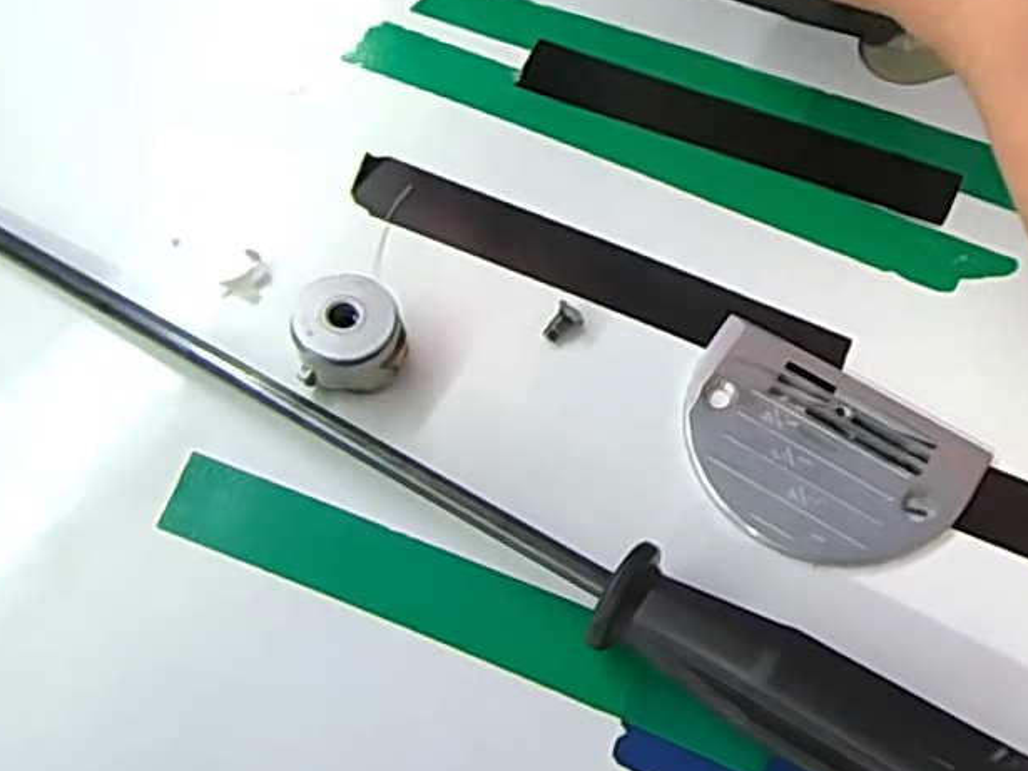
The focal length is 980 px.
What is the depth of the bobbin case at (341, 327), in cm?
20.6
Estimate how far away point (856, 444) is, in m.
0.205
